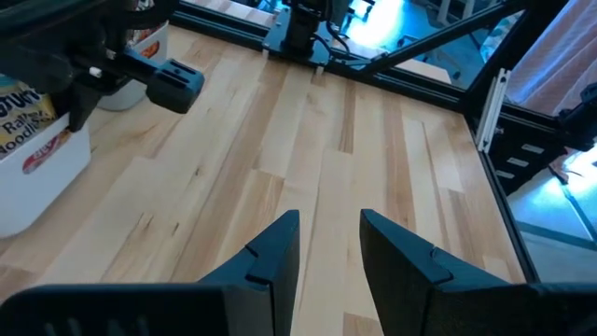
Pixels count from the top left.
depth of pixel (115,161) relative to pixel (411,281), how much more
Answer in a sentence.
Answer: Relative to pixel (411,281), pixel (115,161) is further back by 27.3 cm.
How far is it from pixel (504,203) over to pixel (533,247)? Answer in a sentence.
Answer: The segment joining pixel (504,203) and pixel (533,247) has a length of 162.2 cm.
Which one's further back, pixel (50,162) or pixel (232,119)? Answer in a sentence.
Answer: Of pixel (50,162) and pixel (232,119), the one sitting further away is pixel (232,119).
What is the distance between pixel (136,138) and pixel (115,161), measured point to point? Answer in a sentence.
Answer: The straight-line distance between pixel (136,138) and pixel (115,161) is 4.1 cm.
i need the depth for pixel (504,203)
Answer in a sentence.
Answer: In this image, the depth of pixel (504,203) is roughly 45.9 cm.
Which is nearest the camera out of pixel (136,138) and pixel (533,247)? Answer in a sentence.
Answer: Between pixel (136,138) and pixel (533,247), the one that comes first in depth is pixel (136,138).
